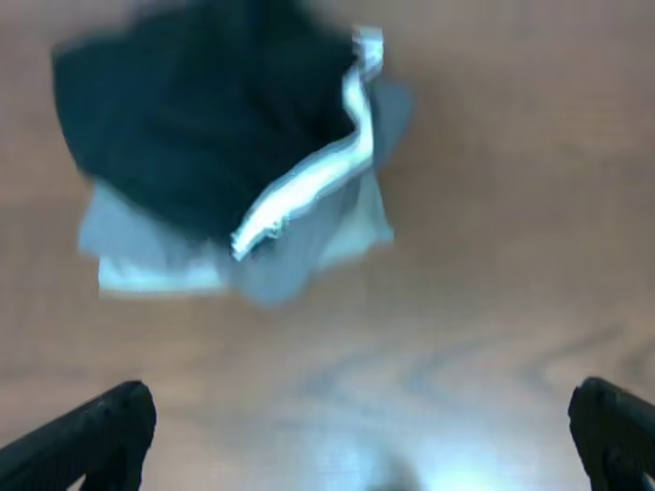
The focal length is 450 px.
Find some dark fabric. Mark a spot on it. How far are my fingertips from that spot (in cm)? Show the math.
Where the fingertips would meet: at (358, 402), depth: about 9.5 cm
Dark fabric: at (198, 96), depth: about 29.5 cm
Ahead = object depth - fingertip depth = 29.5 - 9.5 = 20.0 cm
Right of the fingertips: about -10.9 cm
Down from the fingertips: about -13.4 cm
Total distance = sqrt(ahead^2 + right^2 + down^2) = sqrt(20.0^2 + (-10.9)^2 + (-13.4)^2) = 26.4 cm
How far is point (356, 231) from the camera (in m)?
0.427
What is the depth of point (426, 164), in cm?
46.7
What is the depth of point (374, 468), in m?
0.416
